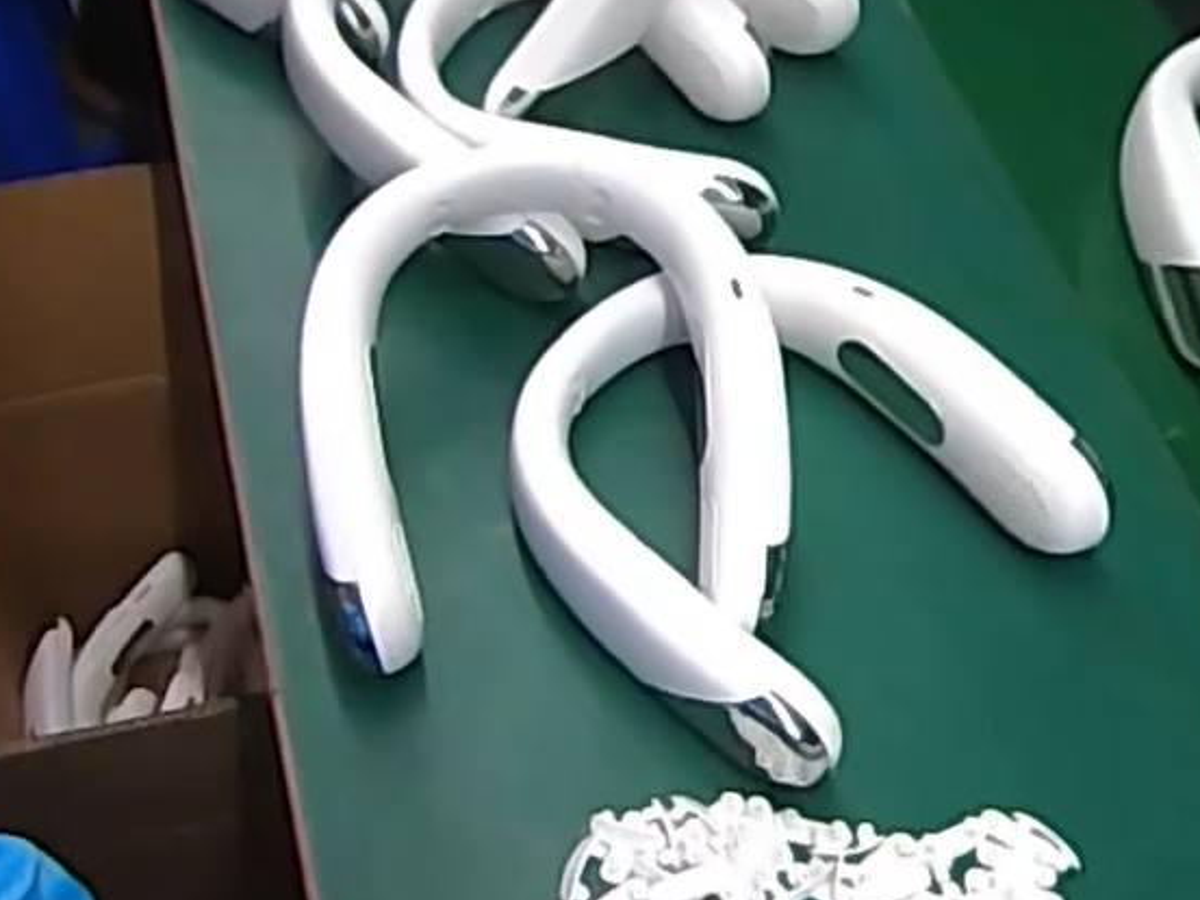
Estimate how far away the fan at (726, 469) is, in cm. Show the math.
Edges: (415, 166), (411, 664)
Actual span ≈ 20.0 cm
Apparent span = √((415 − 411)² + (664 − 166)²) = 498 px
Focal length ≈ 1430 px
Distance = focal length × actual span / apparent span = 1430 × 20.0 / 498 = 57.4 cm
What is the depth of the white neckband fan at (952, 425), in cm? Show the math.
Edges: (523, 384), (841, 753)
Actual span ≈ 19.4 cm
Apparent span = √((841 − 523)² + (753 − 384)²) = 487 px
Distance = focal length × actual span / apparent span = 1430 × 19.4 / 487 = 57.0 cm
